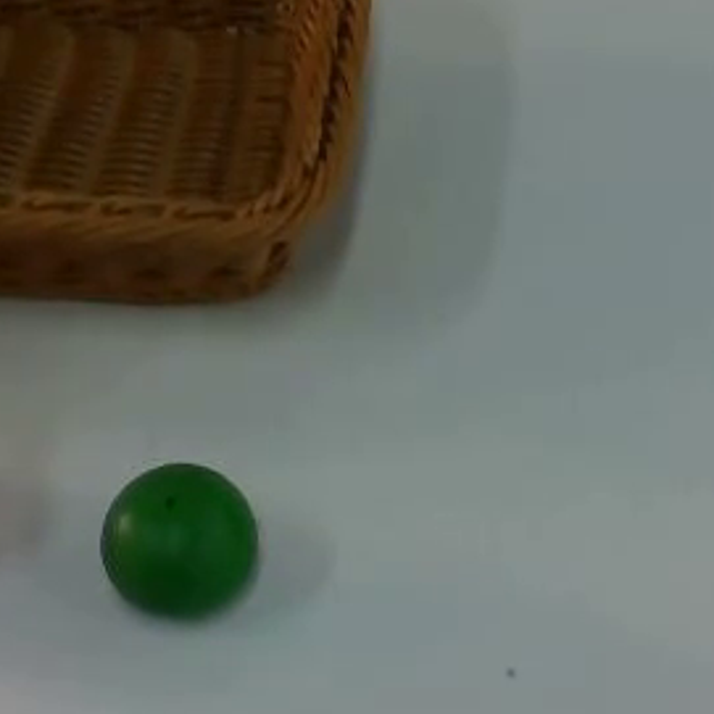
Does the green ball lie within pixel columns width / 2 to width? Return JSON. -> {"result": "no"}
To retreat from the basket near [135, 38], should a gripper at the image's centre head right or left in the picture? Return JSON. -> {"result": "right"}
